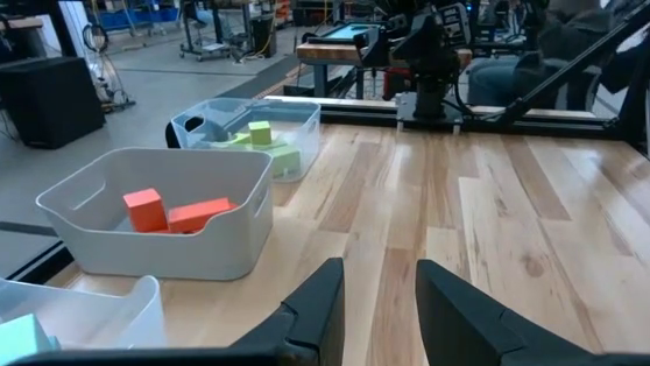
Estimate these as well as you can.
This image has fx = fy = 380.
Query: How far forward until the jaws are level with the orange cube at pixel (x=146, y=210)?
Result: It's 24.7 cm.
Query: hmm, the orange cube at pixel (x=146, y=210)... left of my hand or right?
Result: Left, as far as I can tell.
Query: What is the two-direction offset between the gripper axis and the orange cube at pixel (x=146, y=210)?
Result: You'd move 21.6 cm to the left and 6.6 cm down.
